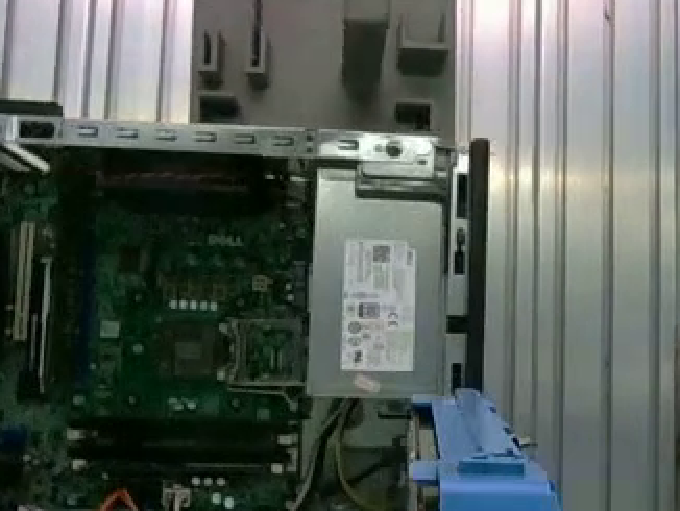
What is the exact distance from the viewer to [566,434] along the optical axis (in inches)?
24.94

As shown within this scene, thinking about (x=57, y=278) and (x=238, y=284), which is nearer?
(x=57, y=278)

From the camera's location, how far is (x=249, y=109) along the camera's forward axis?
66.1 cm

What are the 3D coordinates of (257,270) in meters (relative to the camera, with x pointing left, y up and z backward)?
(0.061, -0.011, -0.635)

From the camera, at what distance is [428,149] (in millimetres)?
489

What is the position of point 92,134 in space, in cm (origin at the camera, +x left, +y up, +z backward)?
(13.9, 6.8, -48.9)

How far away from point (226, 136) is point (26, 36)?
10.96 inches

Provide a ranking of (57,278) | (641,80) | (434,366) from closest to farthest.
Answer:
1. (434,366)
2. (57,278)
3. (641,80)

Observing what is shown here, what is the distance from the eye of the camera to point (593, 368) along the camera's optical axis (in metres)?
0.64

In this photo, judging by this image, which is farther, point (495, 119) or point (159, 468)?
point (495, 119)

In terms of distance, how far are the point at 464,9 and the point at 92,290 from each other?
36.7 cm

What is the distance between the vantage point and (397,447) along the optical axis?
62.9 cm

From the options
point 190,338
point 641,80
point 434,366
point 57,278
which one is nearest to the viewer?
point 434,366

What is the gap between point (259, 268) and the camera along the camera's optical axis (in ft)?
2.08

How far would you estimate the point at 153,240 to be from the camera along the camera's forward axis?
64.0 centimetres

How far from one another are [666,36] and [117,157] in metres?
0.46

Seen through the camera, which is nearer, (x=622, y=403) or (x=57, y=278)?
(x=57, y=278)

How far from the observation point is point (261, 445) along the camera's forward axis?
61.6 cm

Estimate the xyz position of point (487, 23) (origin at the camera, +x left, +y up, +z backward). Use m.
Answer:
(-0.121, 0.190, -0.678)

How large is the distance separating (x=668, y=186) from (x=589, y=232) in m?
0.08

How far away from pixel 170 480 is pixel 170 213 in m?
0.20

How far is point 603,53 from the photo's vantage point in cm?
67.4

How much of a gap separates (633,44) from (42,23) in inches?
18.68
